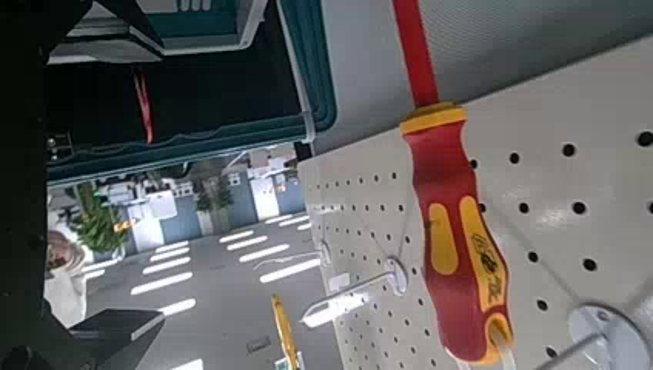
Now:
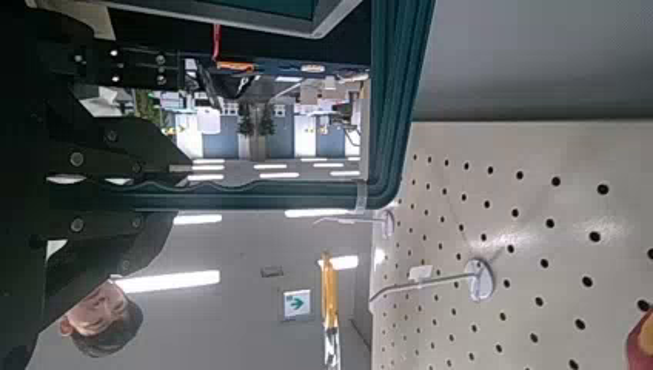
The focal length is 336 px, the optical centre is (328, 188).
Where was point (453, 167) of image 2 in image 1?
[353, 184]
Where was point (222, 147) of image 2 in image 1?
[183, 228]
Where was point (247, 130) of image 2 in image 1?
[205, 206]
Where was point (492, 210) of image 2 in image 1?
[386, 212]
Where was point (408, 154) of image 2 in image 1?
[322, 186]
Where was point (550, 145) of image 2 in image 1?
[403, 145]
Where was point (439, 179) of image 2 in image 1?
[347, 198]
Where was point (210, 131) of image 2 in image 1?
[167, 216]
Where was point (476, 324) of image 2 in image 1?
[407, 318]
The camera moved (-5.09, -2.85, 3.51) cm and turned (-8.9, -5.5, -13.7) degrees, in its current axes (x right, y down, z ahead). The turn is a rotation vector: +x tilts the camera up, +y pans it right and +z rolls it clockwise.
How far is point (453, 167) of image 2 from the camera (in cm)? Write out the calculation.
In image 1: (353, 184)
Lens distortion: small
With the camera's turn undone = (353, 184) rotated by (8.9, 5.5, 13.7) degrees = (393, 142)
Parallax in x = 393 − 453 = -60 px
Pixels from centre = 393 − 328 = 65 px
Depth = (focal length × move right − pixels from centre × move ahead) / parallax = (336 × (-5.09) − 65 × 3.51) / (-60) = (-1710.24 − 228.15) / (-60) = -1938.39 / (-60) = 32.3 cm
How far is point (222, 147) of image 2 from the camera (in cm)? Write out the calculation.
In image 1: (183, 228)
Lens distortion: small
With the camera's turn undone = (183, 228) rotated by (8.9, 5.5, 13.7) degrees = (220, 145)
Parallax in x = 220 − 222 = -2 px, too small to triangulate
Depth by eye ≈ 615.1 cm
